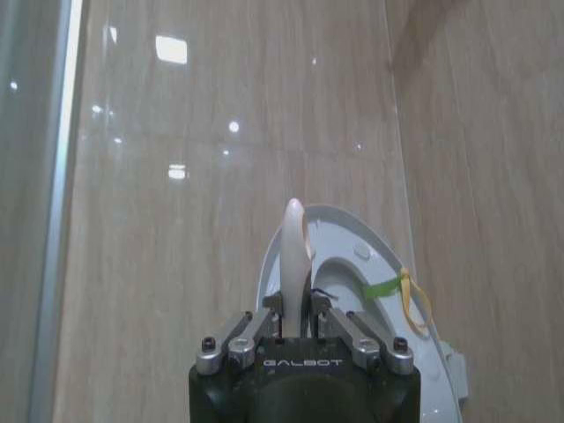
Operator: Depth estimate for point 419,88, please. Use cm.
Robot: 104.3 centimeters.
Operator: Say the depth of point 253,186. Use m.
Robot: 0.896 meters.
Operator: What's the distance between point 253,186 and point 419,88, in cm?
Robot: 67.3 centimeters.
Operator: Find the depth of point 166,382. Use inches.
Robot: 27.5 inches.
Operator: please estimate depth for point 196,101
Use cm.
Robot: 89.4 centimeters.
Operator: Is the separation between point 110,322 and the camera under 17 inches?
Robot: No.
